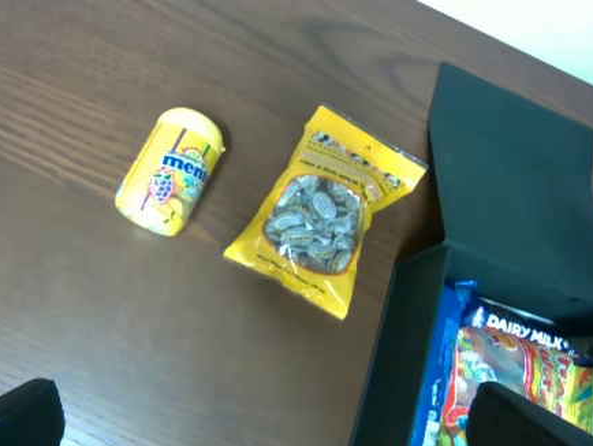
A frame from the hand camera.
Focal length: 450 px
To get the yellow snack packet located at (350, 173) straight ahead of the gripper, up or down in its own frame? Down
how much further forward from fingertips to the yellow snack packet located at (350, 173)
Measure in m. 0.300 m
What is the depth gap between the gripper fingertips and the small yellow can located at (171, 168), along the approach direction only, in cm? 25.0 cm
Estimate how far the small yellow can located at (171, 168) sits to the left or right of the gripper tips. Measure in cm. Left 6.7 cm
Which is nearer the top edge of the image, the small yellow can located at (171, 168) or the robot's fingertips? The small yellow can located at (171, 168)
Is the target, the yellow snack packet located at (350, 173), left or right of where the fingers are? Right
